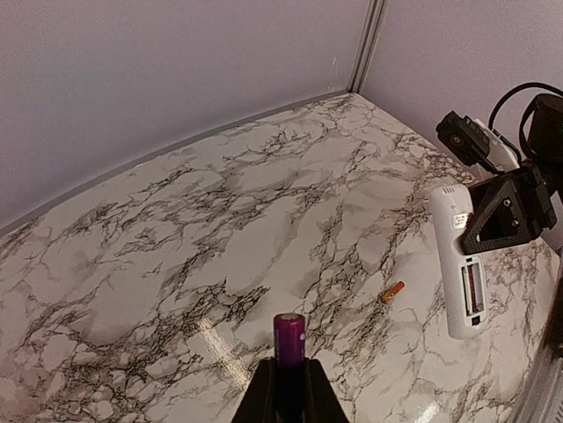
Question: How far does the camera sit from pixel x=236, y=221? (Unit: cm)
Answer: 43.5

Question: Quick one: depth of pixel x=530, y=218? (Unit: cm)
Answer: 21.5

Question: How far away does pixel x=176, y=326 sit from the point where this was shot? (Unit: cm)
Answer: 32.2

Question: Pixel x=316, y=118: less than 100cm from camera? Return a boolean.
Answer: true

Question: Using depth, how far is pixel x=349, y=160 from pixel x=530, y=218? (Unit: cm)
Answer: 38.3

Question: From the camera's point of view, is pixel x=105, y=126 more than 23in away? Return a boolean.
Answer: false

